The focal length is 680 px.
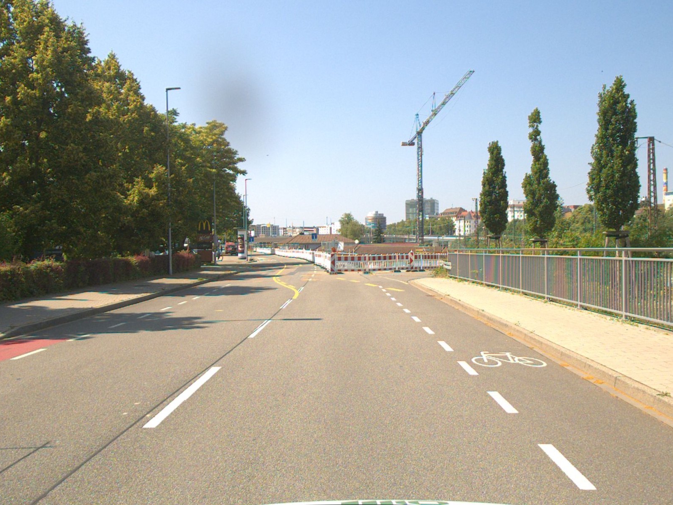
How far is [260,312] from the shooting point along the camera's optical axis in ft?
56.1

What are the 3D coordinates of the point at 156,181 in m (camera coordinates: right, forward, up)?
(-9.38, 35.76, 3.53)

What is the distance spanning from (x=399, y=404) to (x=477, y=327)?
6.89 metres

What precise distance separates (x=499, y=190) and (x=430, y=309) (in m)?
15.9

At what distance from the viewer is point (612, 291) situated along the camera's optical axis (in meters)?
13.4

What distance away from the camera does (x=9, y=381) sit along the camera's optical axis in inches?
343

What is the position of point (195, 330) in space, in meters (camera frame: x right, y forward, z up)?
(-2.79, 13.53, -1.46)

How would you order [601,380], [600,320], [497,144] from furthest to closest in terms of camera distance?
[497,144], [600,320], [601,380]

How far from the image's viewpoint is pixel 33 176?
87.8 feet

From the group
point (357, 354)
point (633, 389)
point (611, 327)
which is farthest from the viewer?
point (611, 327)

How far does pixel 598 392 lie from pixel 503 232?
104 feet

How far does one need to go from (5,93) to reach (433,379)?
857 inches

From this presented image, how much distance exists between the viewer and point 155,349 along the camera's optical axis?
10.9 m

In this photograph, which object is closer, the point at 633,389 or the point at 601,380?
the point at 633,389

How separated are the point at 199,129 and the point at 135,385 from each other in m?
64.6

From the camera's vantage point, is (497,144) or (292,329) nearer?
(292,329)

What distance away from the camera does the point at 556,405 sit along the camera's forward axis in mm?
6718

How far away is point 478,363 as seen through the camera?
9.16m

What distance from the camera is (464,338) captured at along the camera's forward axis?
1174 centimetres

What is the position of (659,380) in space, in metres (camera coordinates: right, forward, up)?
(3.51, 7.27, -1.32)

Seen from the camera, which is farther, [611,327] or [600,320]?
[600,320]

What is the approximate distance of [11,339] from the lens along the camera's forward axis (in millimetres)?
13076

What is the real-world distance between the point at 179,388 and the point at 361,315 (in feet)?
28.0
